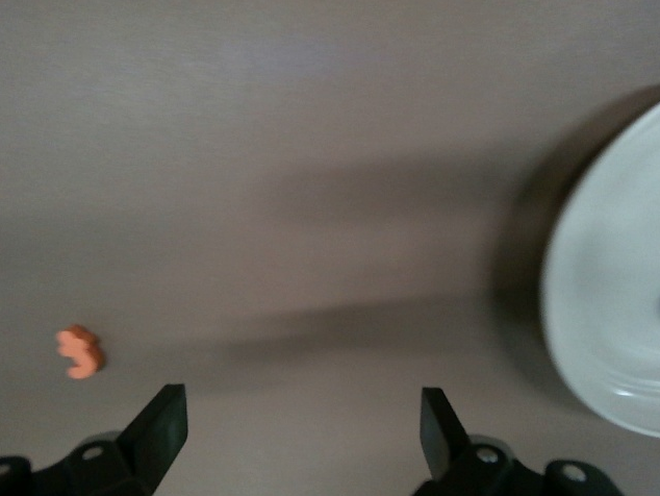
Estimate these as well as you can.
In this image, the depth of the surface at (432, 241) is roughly 9 inches.
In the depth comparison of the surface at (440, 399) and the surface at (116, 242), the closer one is the surface at (440, 399).
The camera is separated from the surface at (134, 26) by 7 inches.
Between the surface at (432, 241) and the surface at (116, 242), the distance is 7 inches.
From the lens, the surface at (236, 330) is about 9 inches away.
